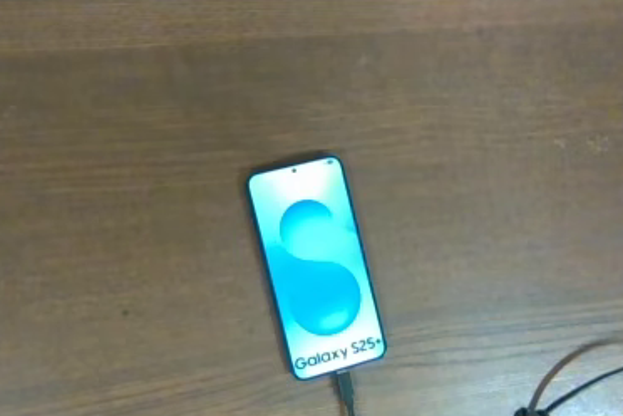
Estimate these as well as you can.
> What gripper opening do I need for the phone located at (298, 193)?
Approximately 7.4 centimetres.
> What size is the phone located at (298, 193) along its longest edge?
Maybe 15.7 centimetres.
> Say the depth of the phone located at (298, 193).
40.6 centimetres from the camera.
